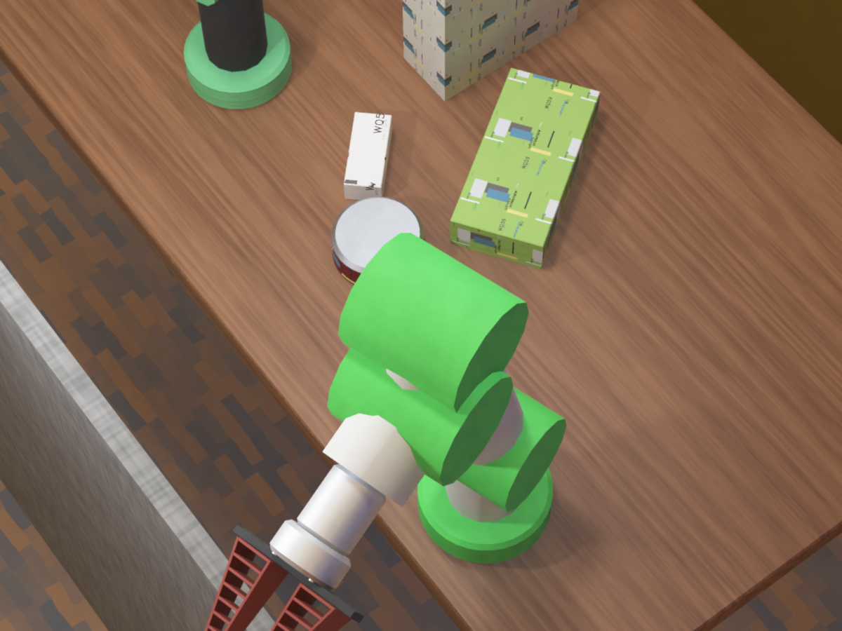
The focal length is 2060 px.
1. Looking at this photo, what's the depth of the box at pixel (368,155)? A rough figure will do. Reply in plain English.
In this image, the depth of the box at pixel (368,155) is roughly 1.9 meters.
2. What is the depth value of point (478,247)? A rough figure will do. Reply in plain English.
Point (478,247) has a depth from the camera of 1.9 meters.
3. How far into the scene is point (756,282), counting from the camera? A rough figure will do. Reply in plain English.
Point (756,282) appears at a camera distance of 1.9 meters.
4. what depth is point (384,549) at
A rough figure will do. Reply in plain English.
Relative to the camera, point (384,549) sits at a depth of 2.5 meters.
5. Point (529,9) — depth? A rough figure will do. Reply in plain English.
The camera is separated from point (529,9) by 2.0 meters.
